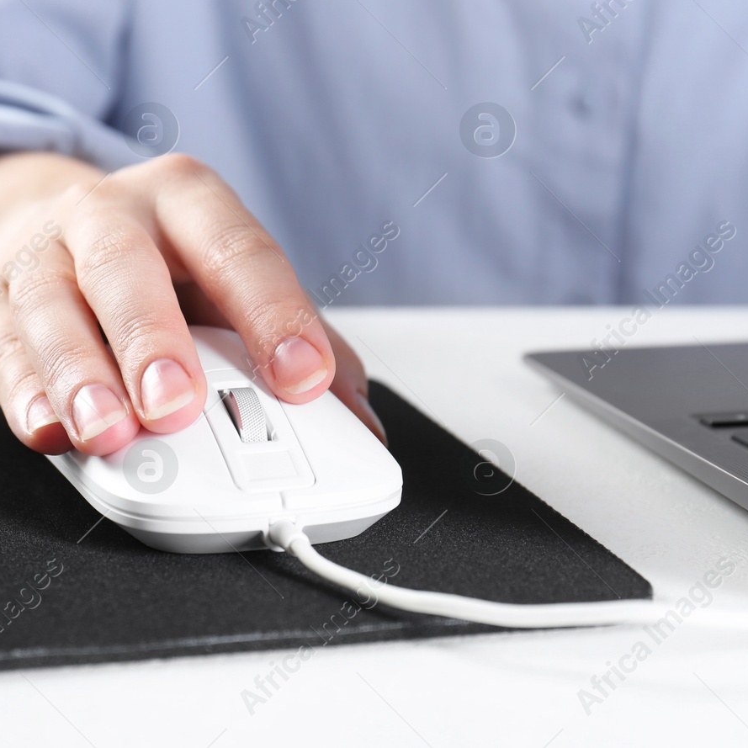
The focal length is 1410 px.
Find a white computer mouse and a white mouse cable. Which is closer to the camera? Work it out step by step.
White computer mouse: pixel (243, 467), depth: about 26.4 cm
White mouse cable: pixel (600, 612), depth: about 23.7 cm
Comparison: 23.7 < 26.4
Answer: white mouse cable
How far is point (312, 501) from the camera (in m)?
0.26
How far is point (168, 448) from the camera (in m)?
0.27
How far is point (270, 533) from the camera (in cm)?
25.5
